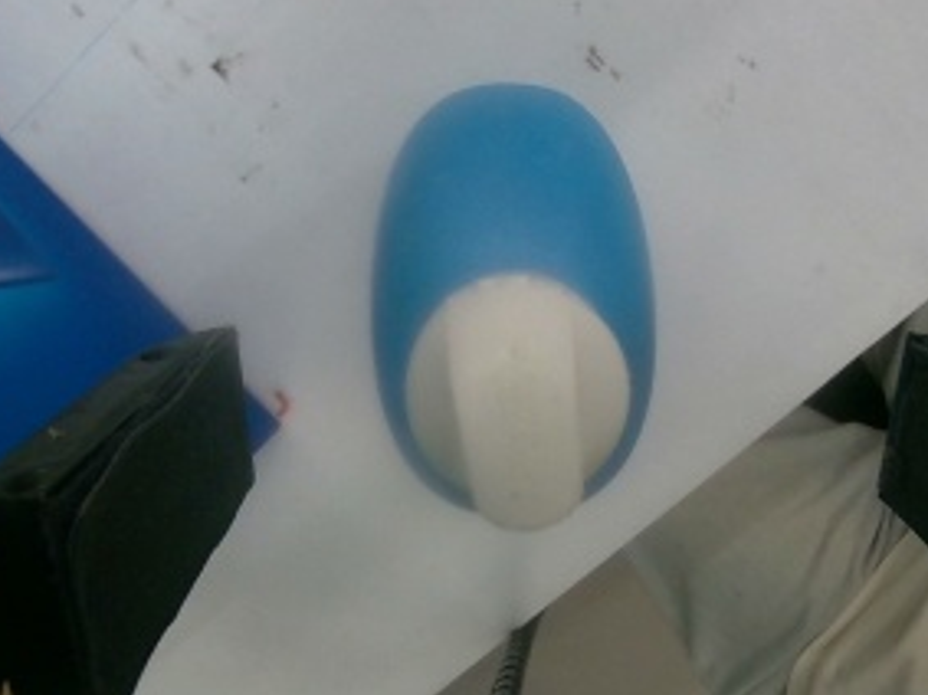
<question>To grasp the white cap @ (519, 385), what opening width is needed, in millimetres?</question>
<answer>approximately 30 millimetres</answer>
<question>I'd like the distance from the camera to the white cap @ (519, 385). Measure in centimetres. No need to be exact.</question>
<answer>approximately 9 centimetres</answer>
